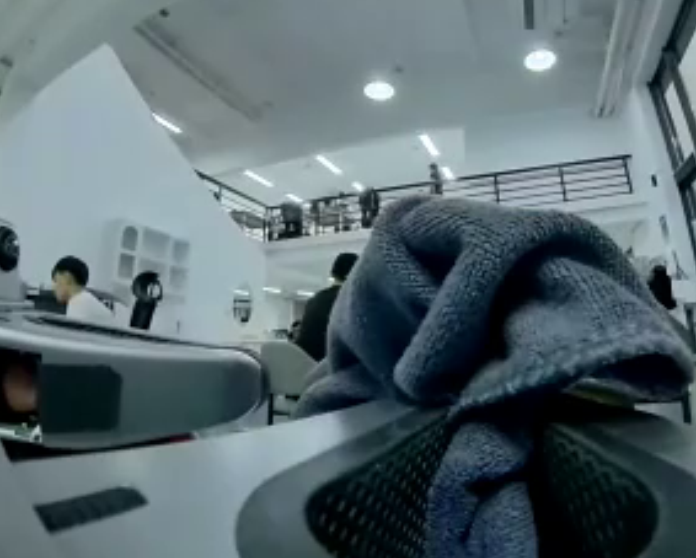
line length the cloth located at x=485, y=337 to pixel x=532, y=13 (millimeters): 5107
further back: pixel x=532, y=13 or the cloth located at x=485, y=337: pixel x=532, y=13
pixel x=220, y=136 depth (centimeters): 642
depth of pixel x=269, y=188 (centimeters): 698
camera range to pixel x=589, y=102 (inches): 196
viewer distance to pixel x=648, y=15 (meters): 2.77
